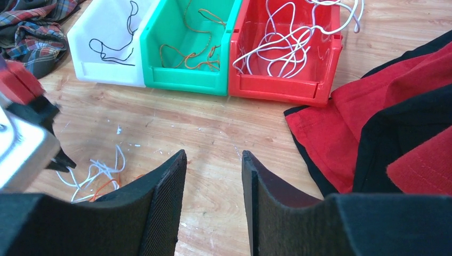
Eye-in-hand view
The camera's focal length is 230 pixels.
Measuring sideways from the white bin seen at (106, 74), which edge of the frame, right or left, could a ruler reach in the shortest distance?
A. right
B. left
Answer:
B
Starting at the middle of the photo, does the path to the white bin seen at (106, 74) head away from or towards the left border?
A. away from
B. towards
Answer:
B
